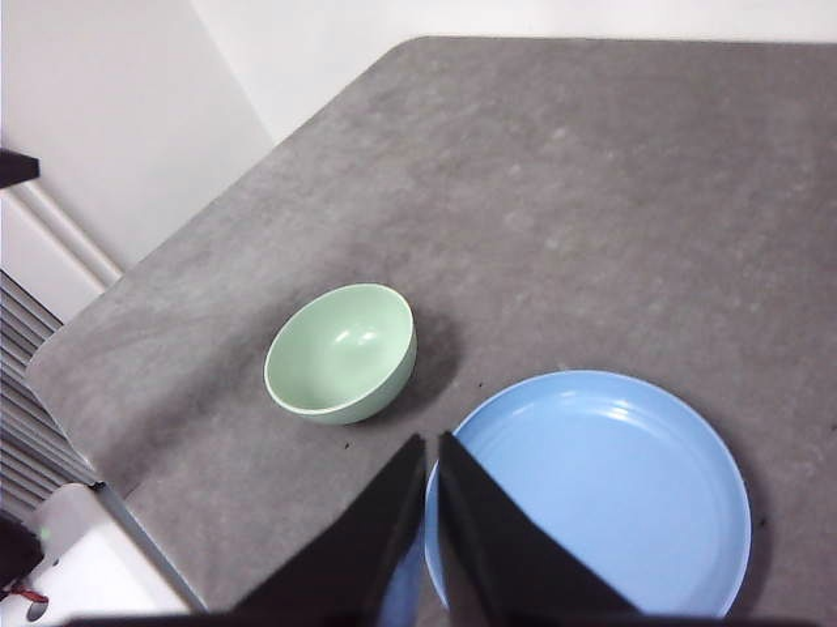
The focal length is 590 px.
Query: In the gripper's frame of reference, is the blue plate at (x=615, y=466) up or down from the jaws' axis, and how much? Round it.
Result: Down by 0.17 metres
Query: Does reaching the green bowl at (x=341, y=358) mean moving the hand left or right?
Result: Left
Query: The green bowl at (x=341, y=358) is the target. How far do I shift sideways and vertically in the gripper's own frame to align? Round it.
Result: Left by 0.08 metres, then down by 0.17 metres
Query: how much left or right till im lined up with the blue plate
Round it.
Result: Right by 0.13 metres
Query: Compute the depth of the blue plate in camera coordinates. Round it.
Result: About 0.40 metres
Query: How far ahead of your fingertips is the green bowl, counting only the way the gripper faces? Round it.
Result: About 0.40 metres
